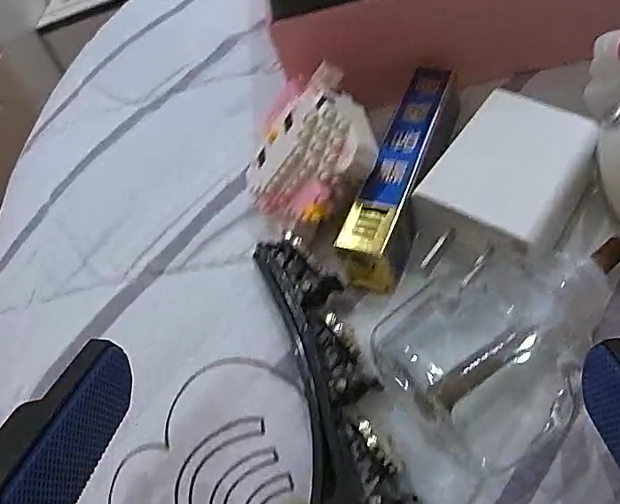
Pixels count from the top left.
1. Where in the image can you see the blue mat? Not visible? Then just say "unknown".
unknown
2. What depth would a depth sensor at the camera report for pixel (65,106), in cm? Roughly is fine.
25 centimeters
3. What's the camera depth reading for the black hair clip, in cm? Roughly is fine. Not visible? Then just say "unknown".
13 centimeters
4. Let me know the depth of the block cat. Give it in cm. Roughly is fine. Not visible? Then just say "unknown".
15 centimeters
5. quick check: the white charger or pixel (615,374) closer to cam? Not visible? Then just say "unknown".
pixel (615,374)
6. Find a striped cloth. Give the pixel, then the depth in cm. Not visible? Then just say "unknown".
(153,99), 23 centimeters
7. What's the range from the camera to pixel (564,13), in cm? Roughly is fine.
17 centimeters
